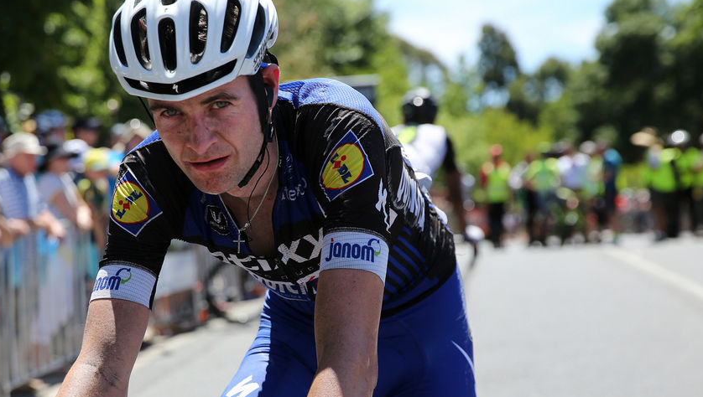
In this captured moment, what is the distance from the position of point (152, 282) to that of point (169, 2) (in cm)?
72

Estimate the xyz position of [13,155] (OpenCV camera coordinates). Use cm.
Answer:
(-275, -35, 763)

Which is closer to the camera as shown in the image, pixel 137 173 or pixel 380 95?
pixel 137 173

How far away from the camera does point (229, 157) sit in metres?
2.31

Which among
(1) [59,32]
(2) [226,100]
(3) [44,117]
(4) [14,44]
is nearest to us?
(2) [226,100]

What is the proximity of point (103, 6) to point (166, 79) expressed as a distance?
18.2 m

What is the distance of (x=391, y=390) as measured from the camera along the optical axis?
116 inches

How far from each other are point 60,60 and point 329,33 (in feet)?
101

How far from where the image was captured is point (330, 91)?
2.56m

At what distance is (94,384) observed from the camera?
2.32 metres

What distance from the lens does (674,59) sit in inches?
2510

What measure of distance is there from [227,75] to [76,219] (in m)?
6.71

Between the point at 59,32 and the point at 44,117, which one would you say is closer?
the point at 44,117

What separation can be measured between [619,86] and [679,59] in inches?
185

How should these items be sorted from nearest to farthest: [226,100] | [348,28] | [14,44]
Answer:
[226,100] → [14,44] → [348,28]

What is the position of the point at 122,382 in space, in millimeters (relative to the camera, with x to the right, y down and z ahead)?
(-580, 465, 2373)

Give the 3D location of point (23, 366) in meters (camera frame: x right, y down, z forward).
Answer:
(-2.61, 1.34, 7.45)

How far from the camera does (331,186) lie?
7.63 feet

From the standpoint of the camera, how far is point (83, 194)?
366 inches

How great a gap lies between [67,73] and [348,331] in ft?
63.5

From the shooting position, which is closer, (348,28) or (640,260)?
(640,260)

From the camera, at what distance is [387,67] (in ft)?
168

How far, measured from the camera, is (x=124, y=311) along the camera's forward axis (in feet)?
7.90
